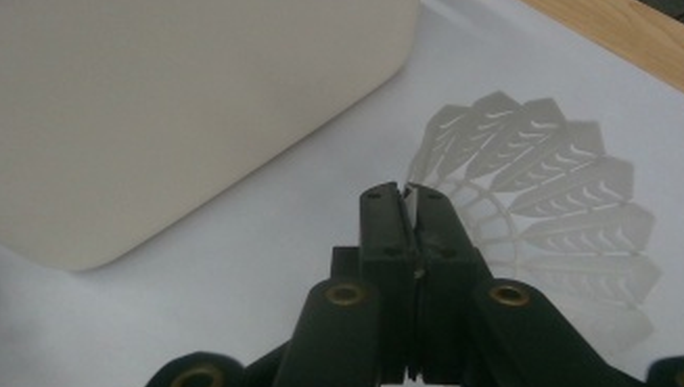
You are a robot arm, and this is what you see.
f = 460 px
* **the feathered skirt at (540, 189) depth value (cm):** 15.6
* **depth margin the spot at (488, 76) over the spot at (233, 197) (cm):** 4.3
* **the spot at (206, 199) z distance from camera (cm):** 23.8
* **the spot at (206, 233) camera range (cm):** 24.0
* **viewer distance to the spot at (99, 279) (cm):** 22.8
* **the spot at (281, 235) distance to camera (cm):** 23.9
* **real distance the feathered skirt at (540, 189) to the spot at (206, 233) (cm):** 16.5
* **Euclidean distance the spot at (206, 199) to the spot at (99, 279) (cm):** 6.4
